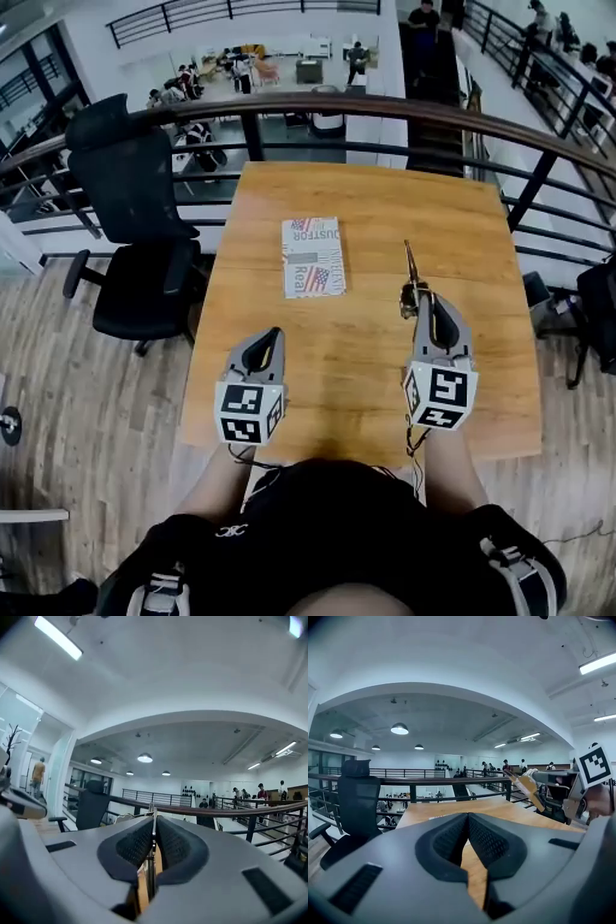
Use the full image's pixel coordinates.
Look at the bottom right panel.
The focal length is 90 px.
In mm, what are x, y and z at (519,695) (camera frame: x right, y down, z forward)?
(1157, -1541, 1349)

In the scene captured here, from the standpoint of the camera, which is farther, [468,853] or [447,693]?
[447,693]

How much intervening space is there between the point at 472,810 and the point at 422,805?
1.507 feet

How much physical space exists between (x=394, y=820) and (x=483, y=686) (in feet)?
20.724

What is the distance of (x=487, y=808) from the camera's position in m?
0.749

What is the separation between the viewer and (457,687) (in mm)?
1014

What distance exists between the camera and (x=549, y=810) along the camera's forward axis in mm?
1079

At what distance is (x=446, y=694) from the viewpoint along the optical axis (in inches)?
45.25

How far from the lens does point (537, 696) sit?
62.06 inches

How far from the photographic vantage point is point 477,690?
3.548 feet

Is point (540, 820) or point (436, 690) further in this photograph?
point (436, 690)

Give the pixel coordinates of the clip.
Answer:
[532,790]

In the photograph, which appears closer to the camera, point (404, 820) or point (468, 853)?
point (468, 853)

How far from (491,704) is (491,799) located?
151.4cm

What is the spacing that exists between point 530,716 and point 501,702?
2.517 feet

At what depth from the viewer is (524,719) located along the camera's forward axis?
156.2 cm

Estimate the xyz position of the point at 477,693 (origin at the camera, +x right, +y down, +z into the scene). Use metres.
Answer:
(0.220, -1.141, 1.099)

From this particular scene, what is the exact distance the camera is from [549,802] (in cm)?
108.3
